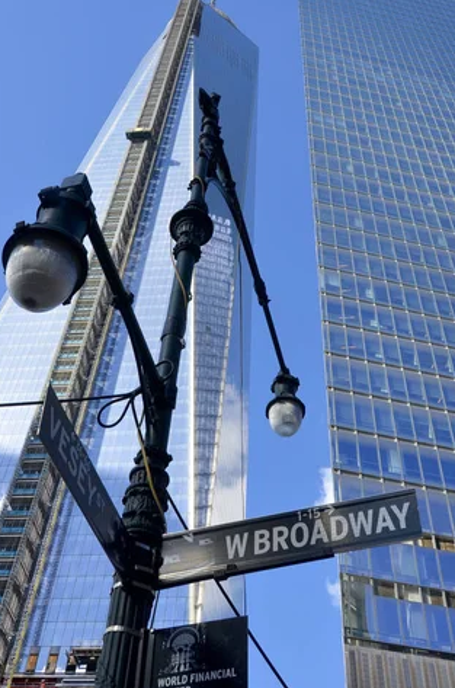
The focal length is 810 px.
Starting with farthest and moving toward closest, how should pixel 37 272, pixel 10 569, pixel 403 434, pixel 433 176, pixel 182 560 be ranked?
pixel 10 569 → pixel 433 176 → pixel 403 434 → pixel 182 560 → pixel 37 272

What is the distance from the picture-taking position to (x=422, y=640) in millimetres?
29507

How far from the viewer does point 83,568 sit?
256 feet

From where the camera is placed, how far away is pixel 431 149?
62.3 m

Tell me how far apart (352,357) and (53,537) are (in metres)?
48.4

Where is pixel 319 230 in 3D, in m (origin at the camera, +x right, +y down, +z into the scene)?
(5.60, -6.93, 49.09)

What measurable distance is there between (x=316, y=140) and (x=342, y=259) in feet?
46.4

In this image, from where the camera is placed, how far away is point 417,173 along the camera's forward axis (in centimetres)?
5862

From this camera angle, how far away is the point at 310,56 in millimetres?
70578

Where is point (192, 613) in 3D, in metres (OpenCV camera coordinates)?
(-3.24, 25.01, 75.35)

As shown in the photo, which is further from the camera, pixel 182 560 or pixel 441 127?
pixel 441 127

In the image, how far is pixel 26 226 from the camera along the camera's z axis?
4.61 m

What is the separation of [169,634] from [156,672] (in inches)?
9.6

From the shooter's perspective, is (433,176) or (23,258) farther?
(433,176)

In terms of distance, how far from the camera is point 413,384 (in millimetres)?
40861

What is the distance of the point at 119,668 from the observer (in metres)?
4.43

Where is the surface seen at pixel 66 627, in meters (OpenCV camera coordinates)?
(-14.47, 25.42, 72.73)

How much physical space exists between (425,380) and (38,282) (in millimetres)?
38460

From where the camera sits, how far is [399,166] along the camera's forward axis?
192ft

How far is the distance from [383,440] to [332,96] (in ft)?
119

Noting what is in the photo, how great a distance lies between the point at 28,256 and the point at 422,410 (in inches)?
1445

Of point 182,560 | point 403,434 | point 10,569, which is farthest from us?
point 10,569

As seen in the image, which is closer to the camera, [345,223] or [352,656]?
[352,656]
